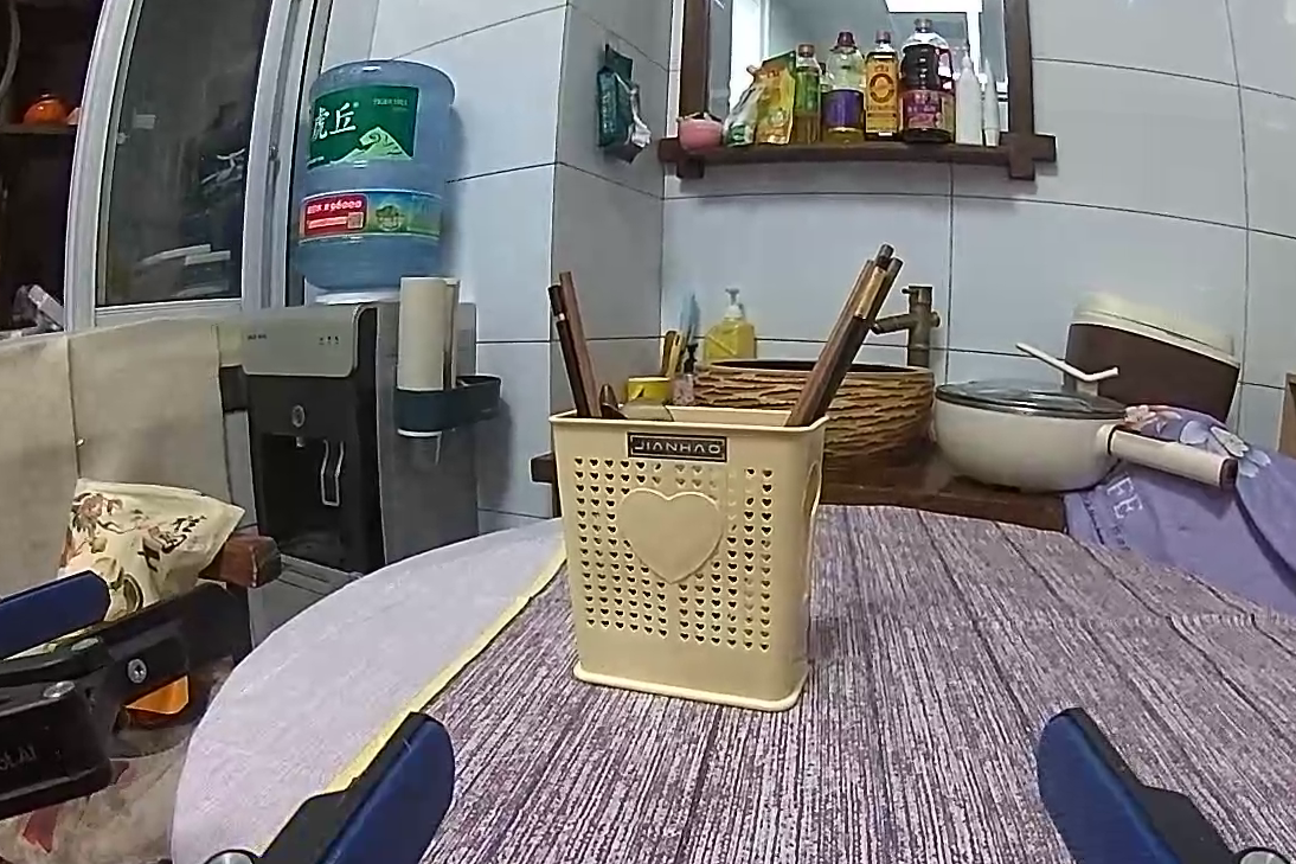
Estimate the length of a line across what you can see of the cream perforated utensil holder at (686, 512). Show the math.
Physical size ≈ 13.3 cm
Opposite edges: (567, 544), (809, 562)
Size in pixels = √((809 − 567)² + (562 − 544)²) = 243 px
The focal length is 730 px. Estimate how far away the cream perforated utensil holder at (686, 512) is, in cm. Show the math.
Depth = focal length × physical size ÷ size in pixels = 730 × 13.3 ÷ 243 = 40.0 cm
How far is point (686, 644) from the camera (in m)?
0.394
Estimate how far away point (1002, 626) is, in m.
0.499
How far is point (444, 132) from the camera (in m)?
1.044
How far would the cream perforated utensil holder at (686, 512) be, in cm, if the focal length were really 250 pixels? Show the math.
Depth = focal length × physical size ÷ size in pixels = 250 × 13.3 ÷ 243 = 13.7 cm
